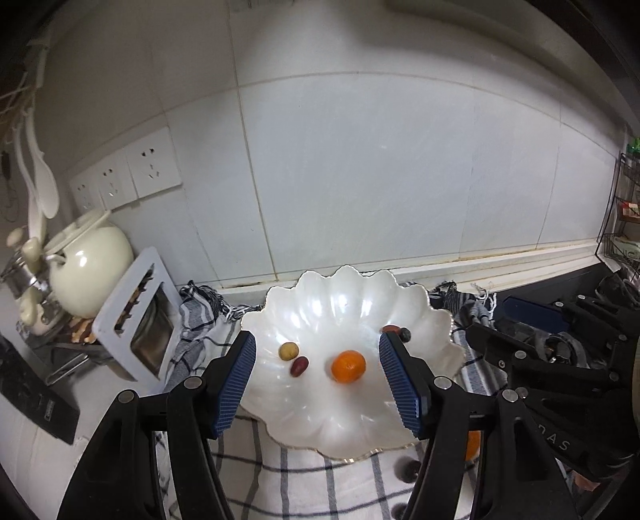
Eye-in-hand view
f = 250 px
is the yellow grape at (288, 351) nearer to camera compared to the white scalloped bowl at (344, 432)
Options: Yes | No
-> No
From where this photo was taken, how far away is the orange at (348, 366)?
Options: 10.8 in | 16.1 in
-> 10.8 in
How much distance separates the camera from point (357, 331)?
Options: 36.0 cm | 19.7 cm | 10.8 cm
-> 36.0 cm
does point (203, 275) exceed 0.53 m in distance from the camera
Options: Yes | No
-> No
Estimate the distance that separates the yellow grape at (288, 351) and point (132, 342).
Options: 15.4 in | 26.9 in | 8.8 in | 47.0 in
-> 8.8 in
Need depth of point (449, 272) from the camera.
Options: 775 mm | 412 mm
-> 412 mm
